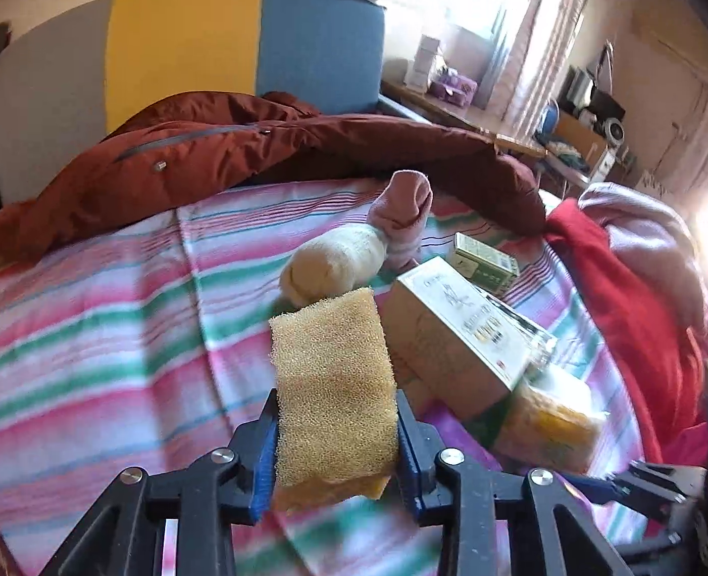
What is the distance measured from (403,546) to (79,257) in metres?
0.317

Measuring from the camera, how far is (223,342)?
0.580 feet

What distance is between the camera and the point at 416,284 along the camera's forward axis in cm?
18.8

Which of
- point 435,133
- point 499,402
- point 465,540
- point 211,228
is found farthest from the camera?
point 435,133

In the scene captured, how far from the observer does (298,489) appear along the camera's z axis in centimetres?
8.5

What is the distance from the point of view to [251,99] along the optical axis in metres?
0.369

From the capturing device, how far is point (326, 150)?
1.054ft

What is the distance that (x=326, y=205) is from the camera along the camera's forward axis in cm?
31.0

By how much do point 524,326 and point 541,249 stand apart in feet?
0.759

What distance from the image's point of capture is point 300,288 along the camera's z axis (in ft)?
0.630

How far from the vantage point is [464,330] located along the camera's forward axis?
0.173 metres

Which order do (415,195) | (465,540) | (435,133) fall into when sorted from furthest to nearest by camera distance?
(435,133), (415,195), (465,540)

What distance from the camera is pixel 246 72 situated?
1.950 ft

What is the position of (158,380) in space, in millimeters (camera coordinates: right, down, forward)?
(-119, 54, 156)

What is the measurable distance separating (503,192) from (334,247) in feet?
0.905

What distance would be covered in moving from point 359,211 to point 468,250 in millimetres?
116

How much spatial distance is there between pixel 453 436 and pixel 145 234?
0.915ft

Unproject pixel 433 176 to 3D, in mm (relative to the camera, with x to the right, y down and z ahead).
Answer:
(108, -152, 396)

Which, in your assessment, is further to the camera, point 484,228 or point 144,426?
point 484,228

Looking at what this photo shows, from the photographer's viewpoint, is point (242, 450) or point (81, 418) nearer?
point (242, 450)

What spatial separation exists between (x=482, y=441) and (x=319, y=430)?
138mm

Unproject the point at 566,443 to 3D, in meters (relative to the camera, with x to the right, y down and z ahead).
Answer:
(0.150, 0.102, 0.157)

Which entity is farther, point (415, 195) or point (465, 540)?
point (415, 195)
